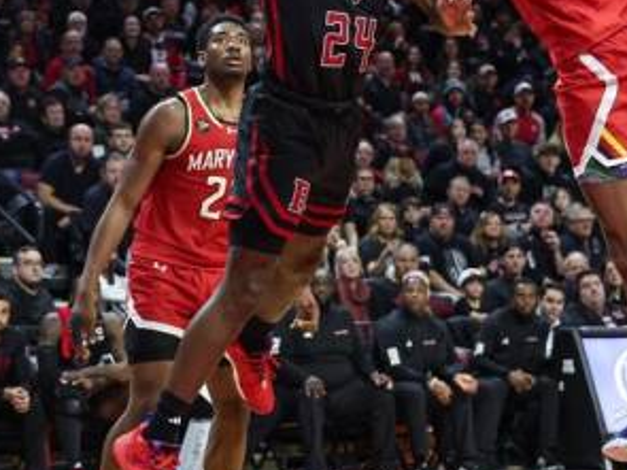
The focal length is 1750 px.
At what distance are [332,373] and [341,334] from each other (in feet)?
0.89

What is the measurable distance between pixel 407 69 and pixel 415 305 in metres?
5.45

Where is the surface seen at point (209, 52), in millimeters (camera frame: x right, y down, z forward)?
(-399, -704, 6765)

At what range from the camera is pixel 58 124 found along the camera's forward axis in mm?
14034

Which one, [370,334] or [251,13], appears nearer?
[370,334]

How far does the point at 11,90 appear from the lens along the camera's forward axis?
1434cm

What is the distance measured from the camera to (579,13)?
5.28m

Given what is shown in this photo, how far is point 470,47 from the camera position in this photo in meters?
18.8

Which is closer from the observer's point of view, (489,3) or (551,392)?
(551,392)

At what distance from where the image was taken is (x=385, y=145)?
1553 centimetres

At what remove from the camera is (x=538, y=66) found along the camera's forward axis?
731 inches

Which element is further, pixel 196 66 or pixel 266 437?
pixel 196 66

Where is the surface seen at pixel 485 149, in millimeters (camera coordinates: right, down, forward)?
(1562, -771, 15818)

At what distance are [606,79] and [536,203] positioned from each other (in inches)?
398

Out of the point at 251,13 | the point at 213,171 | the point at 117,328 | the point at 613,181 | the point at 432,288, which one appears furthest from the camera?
the point at 251,13

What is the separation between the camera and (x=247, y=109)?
5.67 meters

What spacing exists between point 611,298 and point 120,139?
14.2ft

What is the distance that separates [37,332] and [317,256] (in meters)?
6.19

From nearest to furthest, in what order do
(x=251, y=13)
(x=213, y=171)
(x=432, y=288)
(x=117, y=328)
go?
1. (x=213, y=171)
2. (x=117, y=328)
3. (x=432, y=288)
4. (x=251, y=13)

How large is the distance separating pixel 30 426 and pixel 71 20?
5000 mm

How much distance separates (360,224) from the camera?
14456mm

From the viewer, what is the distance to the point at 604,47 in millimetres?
5243

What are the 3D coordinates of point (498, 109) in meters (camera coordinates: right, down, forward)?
(1.87, -1.27, 17.61)
